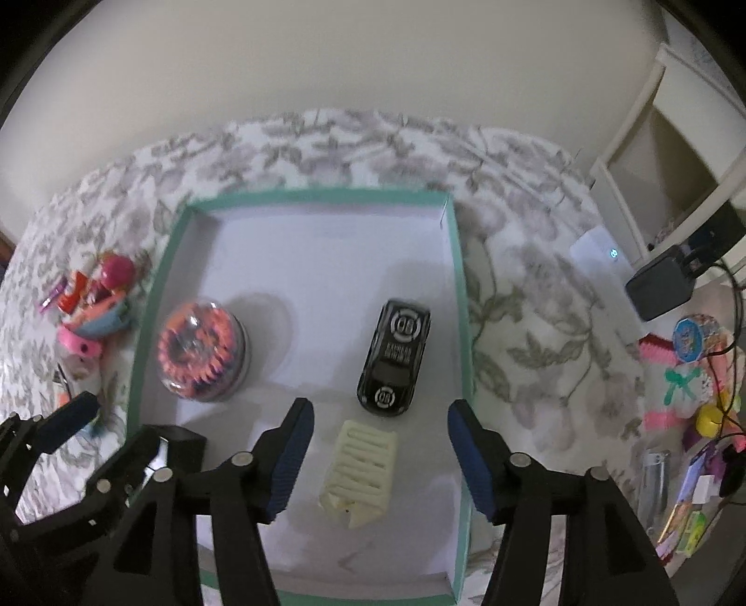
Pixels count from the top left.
The estimated width of the black toy car is 1.2 inches.
Looking through the camera, the black toy car is about 6.4 inches away.
At full length, the black toy car measures close to 2.7 inches.
